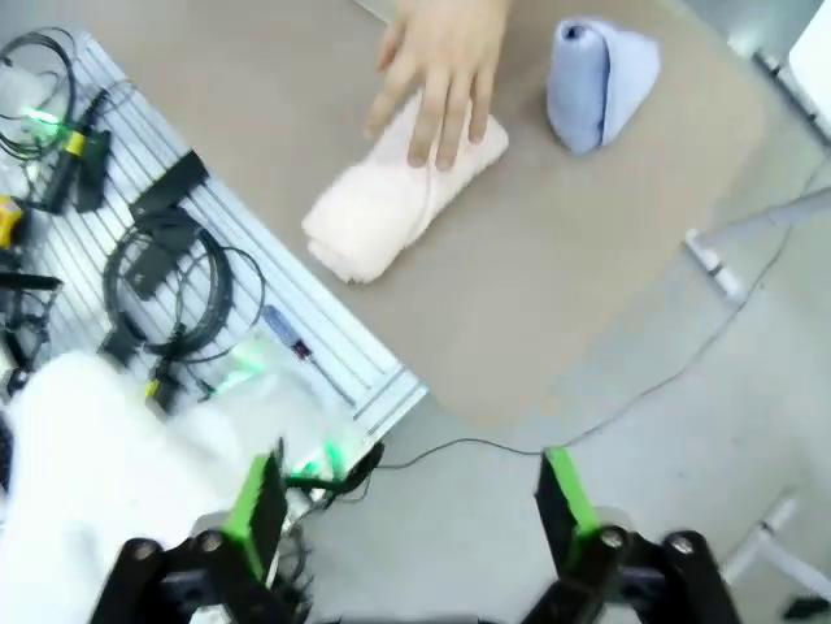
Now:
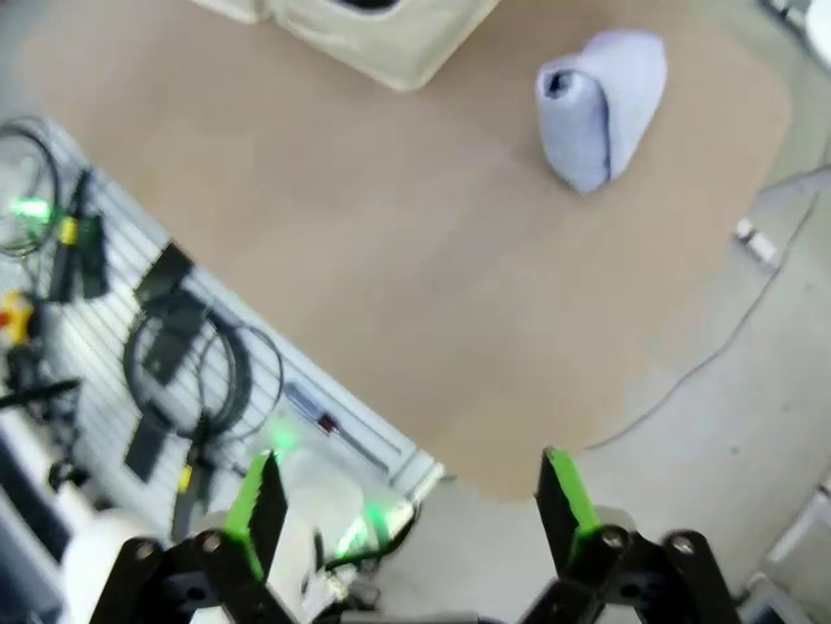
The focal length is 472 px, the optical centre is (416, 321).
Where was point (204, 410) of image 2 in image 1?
[178, 327]
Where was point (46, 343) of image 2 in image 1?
[26, 252]
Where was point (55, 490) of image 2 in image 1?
[10, 396]
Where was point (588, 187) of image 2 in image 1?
[581, 148]
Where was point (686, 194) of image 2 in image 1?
[665, 171]
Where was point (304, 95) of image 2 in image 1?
[339, 37]
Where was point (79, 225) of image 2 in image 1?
[87, 138]
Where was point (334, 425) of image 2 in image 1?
[307, 353]
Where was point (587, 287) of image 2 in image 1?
[570, 235]
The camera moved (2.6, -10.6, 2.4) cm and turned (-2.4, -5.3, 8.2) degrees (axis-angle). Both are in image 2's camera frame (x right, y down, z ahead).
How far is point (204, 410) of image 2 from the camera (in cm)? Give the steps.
Match in image 1: (178, 327)
Lens distortion: too large to triangulate
Estimated depth ≈ 65.5 cm
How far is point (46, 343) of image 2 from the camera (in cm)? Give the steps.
Match in image 1: (26, 252)
Lens distortion: too large to triangulate
Estimated depth ≈ 72.3 cm
